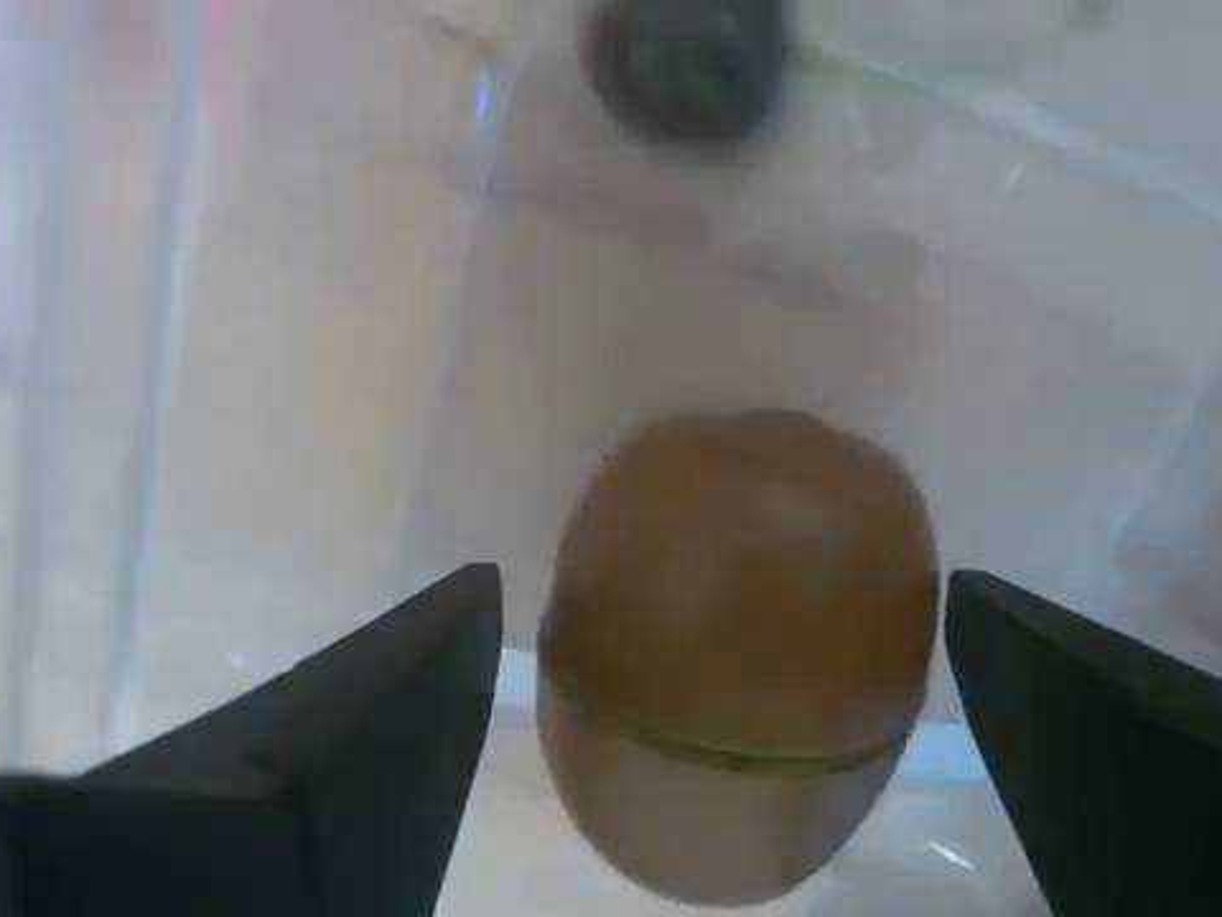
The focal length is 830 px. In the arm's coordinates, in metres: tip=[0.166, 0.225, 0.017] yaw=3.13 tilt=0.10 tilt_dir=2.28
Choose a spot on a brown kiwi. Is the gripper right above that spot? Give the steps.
Brown kiwi: at (737, 650)
Spot straight below the gripper: (739, 600)
Offset right in the image: about -0.002 m
Offset up in the image: about 0.002 m
Image right, in the arm's axes = (cos(yaw), sin(yaw)) = (cos(3.13), sin(3.13)) = (-1.000, 0.012)
Image up, in the arm's axes = (-sin(yaw), cos(yaw)) = (-0.012, -1.000)
Move = offset right * image right + offset up * image up = -0.002 * (-1.000, 0.012) + 0.002 * (-0.012, -1.000) = (0.002, -0.002) m
Target = tip + move = (0.166, 0.225) + (0.002, -0.002) = (0.168, 0.223) m
Distance to move = sqrt(0.002^2 + (-0.002)^2) = 0.003 m
Lined up (within 0.02 m)? 0.003 < 0.02, so yes
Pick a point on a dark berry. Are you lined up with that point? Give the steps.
Dark berry: at (673, 62)
Spot straight below the gripper: (739, 600)
Offset right in the image: about -0.007 m
Offset up in the image: about 0.064 m
Image right, in the arm's axes = (cos(yaw), sin(yaw)) = (cos(3.13), sin(3.13)) = (-1.000, 0.012)
Image up, in the arm's axes = (-sin(yaw), cos(yaw)) = (-0.012, -1.000)
Move = offset right * image right + offset up * image up = -0.007 * (-1.000, 0.012) + 0.064 * (-0.012, -1.000) = (0.006, -0.064) m
Target = tip + move = (0.166, 0.225) + (0.006, -0.064) = (0.172, 0.161) m
Distance to move = sqrt(0.006^2 + (-0.064)^2) = 0.064 m
Lined up (within 0.02 m)? 0.064 >= 0.02, so no
